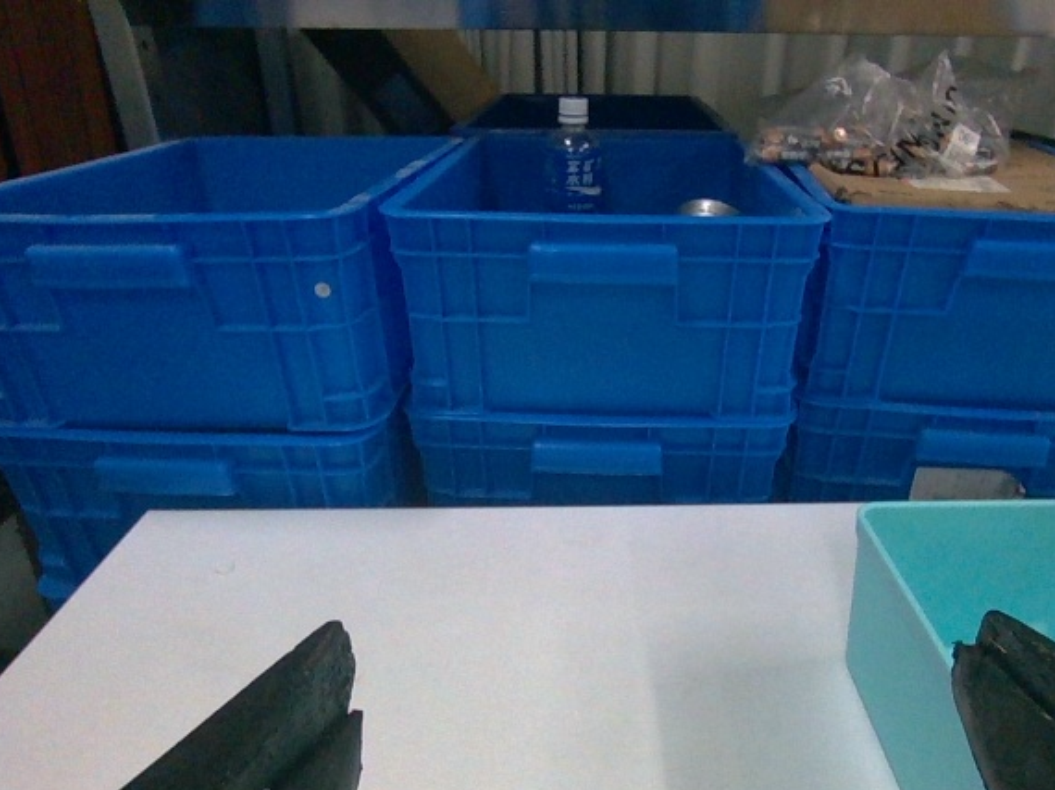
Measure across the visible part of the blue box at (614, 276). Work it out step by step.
Physical size ≈ 29.0 cm
Edge pixels: (404, 276), (806, 276)
Apparent size = 806 − 404 = 402 px
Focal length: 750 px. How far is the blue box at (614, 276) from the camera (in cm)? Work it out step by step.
Depth = focal length × physical size ÷ apparent size = 750 × 29.0 ÷ 402 = 54.1 cm
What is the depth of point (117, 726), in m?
0.401
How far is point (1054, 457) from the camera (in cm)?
63.4
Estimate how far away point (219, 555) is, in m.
0.525
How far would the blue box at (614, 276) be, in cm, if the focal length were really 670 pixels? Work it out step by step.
Depth = focal length × physical size ÷ apparent size = 670 × 29.0 ÷ 402 = 48.3 cm
